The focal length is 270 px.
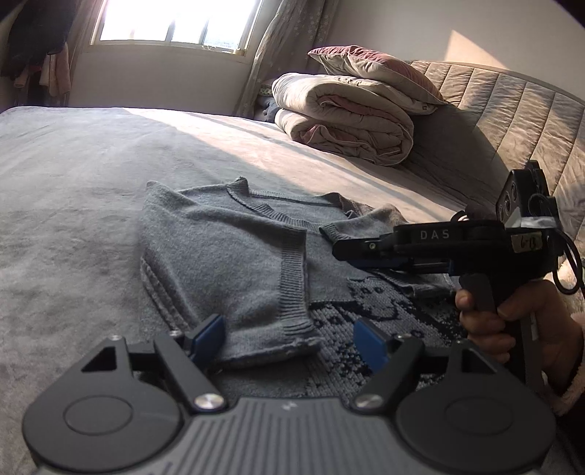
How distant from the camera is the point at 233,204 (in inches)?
11.21

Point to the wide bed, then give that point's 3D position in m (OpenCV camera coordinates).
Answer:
(73,175), at (-0.278, -0.105, 0.261)

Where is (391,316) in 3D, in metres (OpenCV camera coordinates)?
(0.079, 0.046, 0.195)

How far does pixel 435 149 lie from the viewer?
937 millimetres

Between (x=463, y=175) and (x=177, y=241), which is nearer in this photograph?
(x=177, y=241)

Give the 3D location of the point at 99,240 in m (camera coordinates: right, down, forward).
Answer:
(-0.143, -0.012, 0.170)

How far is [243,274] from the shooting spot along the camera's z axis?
0.187m

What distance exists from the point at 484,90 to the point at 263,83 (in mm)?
1599

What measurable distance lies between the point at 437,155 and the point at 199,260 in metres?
1.080

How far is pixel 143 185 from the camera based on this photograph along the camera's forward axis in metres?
0.288

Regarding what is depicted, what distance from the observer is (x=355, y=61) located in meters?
0.892

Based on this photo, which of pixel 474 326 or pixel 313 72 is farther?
pixel 313 72

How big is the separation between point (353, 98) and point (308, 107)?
17.1cm

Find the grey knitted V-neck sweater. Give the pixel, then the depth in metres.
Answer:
(219, 256), 0.194 metres

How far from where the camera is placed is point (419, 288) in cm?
22.4

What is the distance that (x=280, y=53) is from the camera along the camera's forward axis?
5.824ft

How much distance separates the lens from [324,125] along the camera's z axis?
2.794ft

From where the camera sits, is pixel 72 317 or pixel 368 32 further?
pixel 368 32

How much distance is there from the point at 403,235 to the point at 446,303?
0.105 meters
